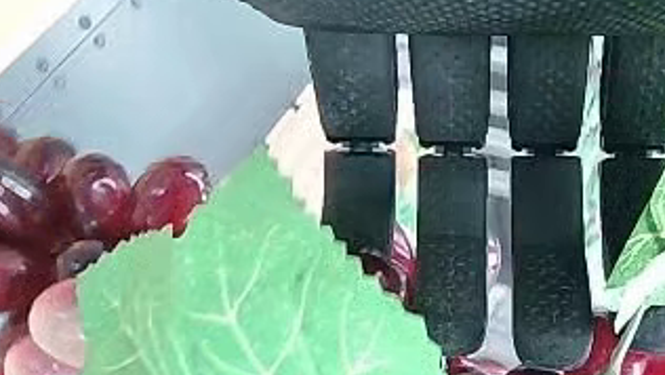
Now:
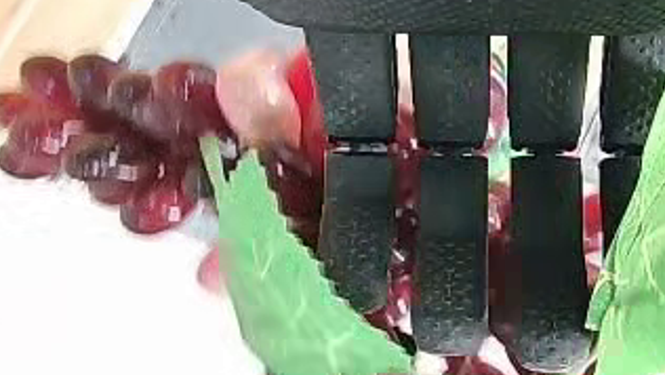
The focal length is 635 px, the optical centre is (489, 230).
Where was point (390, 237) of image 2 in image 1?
moved
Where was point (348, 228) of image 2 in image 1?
moved
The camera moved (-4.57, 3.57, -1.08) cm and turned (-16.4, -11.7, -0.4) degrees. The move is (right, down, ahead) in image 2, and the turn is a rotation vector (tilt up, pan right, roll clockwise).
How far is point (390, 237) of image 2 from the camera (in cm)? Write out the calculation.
In image 1: it moved, so can't triangulate
Depth ≈ 11.4 cm
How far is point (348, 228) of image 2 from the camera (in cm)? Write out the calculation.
In image 1: it moved, so can't triangulate
Depth ≈ 11.3 cm
